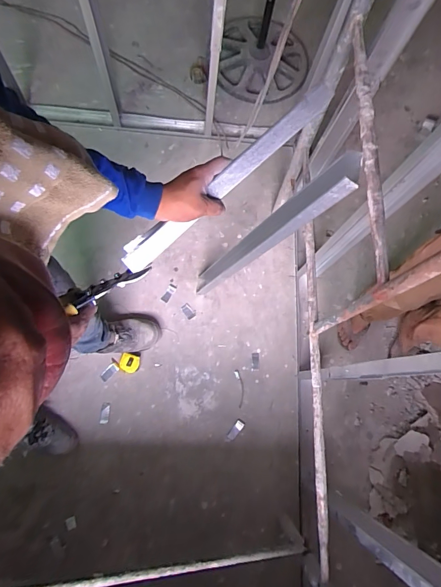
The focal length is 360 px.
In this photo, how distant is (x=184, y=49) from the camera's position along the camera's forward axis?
168.9cm

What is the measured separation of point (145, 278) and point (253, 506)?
3.024 feet

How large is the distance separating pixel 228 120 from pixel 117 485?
1566 mm

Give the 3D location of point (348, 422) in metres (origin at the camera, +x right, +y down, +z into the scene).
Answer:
(0.467, 0.474, 1.332)

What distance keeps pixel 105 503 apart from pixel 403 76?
2.27 meters

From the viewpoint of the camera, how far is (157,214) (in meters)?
0.55

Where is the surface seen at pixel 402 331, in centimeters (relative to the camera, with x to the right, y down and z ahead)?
(68.8, 14.6, 137.9)

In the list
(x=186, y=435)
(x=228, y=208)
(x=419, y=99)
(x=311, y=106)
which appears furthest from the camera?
(x=419, y=99)

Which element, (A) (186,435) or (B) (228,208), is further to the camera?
(B) (228,208)

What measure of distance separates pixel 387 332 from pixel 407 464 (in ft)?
1.53

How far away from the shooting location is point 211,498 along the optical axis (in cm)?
132.3

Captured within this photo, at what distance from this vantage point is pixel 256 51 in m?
1.64

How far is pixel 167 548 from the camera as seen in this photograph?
4.082ft

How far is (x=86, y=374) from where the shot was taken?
139.1cm

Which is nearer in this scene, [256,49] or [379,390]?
[379,390]

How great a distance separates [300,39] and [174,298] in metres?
1.37

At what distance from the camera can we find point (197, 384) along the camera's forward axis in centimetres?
137.8

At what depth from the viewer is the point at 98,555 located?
1.32m

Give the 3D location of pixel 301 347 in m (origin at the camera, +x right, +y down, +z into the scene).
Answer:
(0.308, 0.206, 1.393)

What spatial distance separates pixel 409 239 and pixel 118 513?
160.2cm

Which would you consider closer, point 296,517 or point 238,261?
point 238,261

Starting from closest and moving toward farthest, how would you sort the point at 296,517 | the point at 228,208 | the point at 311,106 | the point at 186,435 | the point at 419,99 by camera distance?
the point at 311,106
the point at 296,517
the point at 186,435
the point at 228,208
the point at 419,99

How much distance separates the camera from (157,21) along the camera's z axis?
1.72 m
